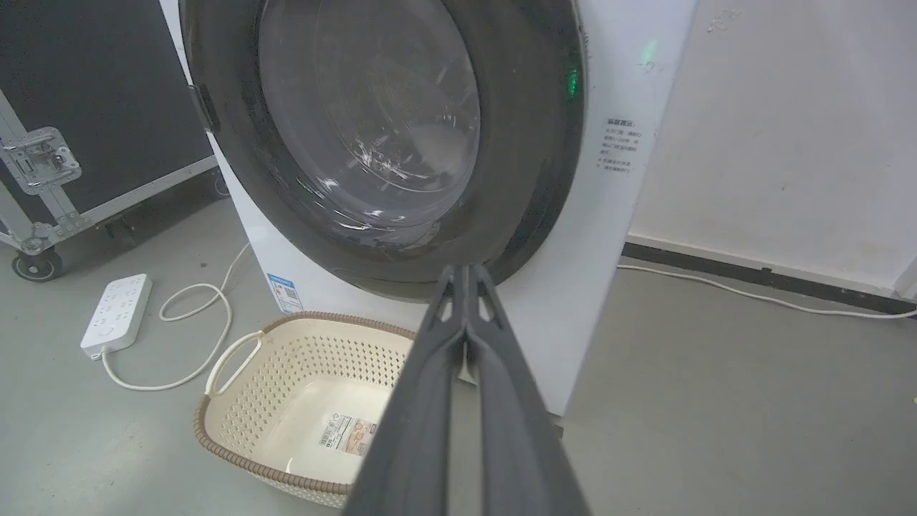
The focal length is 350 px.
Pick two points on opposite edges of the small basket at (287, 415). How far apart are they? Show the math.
True span ≈ 24.9 cm
Opposite edges: (261, 479), (329, 314)
Span in pixels = √((329 - 261)² + (479 - 314)²) = 178 px
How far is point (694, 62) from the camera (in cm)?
66.2
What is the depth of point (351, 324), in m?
0.58
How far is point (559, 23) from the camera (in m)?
0.24
